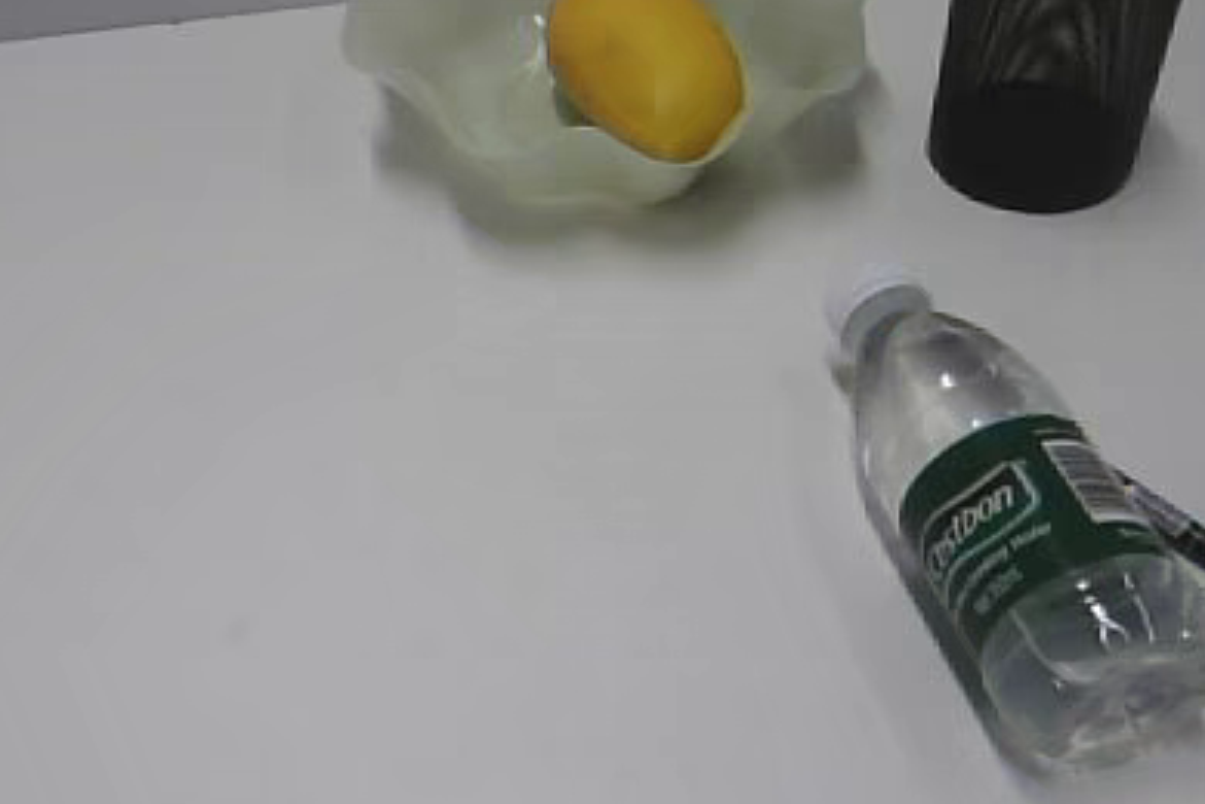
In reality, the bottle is fifty-four millimetres wide.
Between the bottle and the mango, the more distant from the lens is the mango.
